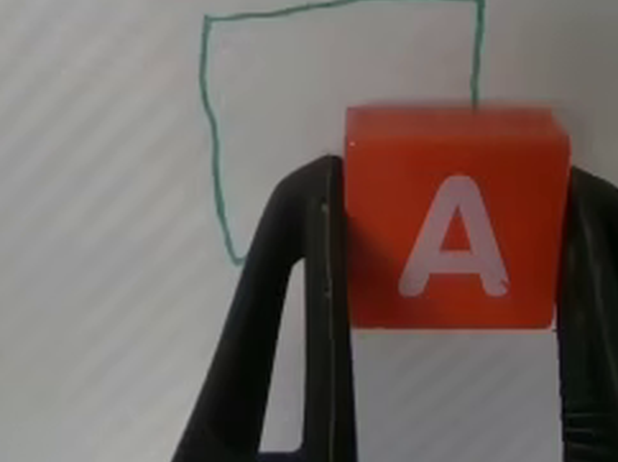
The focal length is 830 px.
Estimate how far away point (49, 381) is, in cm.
14.0
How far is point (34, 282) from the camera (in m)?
0.134
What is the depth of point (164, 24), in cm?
12.2
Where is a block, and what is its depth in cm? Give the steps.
Pixel: (453, 167)
Opposite edges: (348, 216), (563, 216)
Span in pixels = 563 - 348 = 215 px
Physical span ~ 2.8 cm
Distance = focal length * physical span / span in pixels = 830 * 2.8 / 215 = 10.8 cm
